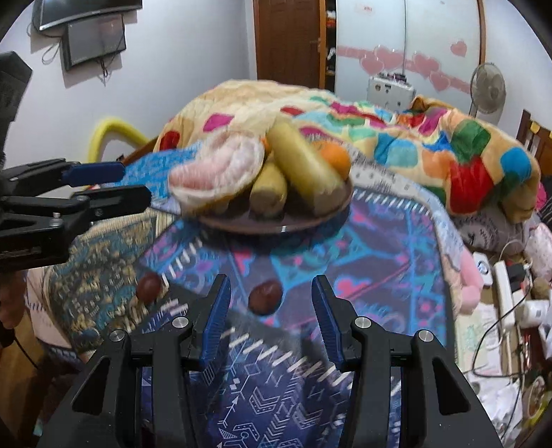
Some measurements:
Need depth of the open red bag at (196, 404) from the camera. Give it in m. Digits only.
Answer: Open red bag not visible.
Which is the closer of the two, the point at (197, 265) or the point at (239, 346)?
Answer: point at (239, 346)
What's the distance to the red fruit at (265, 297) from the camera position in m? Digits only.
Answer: 0.142
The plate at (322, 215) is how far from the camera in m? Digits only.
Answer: 0.191
